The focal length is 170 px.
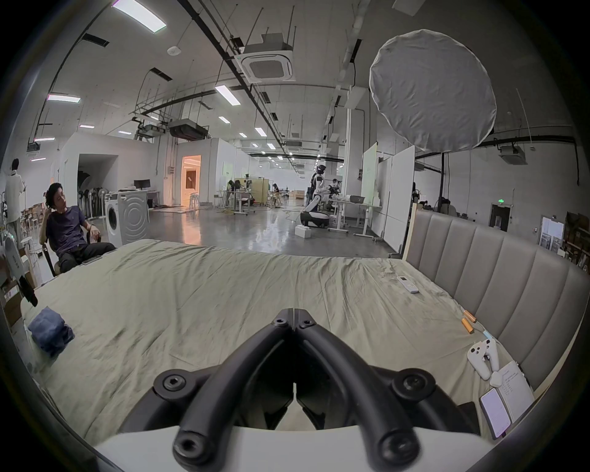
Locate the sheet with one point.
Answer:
(224, 306)

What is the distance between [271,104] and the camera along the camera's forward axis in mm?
5831

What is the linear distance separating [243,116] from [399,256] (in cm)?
752.1

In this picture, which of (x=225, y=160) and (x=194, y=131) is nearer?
(x=194, y=131)

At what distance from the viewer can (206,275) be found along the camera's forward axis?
27.20 inches

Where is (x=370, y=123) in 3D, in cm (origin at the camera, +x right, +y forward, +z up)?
(266.5, 502.1, 400.1)

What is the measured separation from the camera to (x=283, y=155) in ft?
23.085

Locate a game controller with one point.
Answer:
(484, 356)

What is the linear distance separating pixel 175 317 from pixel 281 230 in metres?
3.449

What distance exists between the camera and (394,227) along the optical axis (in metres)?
2.799

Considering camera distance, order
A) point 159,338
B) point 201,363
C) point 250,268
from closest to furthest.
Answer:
point 201,363 < point 159,338 < point 250,268

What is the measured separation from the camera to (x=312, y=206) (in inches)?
163.21

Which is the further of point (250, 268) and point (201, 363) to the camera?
point (250, 268)

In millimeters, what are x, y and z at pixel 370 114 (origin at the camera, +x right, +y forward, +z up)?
(2709, 4921, 4394)

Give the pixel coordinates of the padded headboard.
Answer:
(498, 281)

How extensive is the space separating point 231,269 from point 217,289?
18.6 centimetres

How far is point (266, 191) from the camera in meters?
7.115

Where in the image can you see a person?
(66,230)

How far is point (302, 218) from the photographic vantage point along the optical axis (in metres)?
4.087

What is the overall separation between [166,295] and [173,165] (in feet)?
26.519

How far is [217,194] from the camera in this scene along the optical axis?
651.0 cm
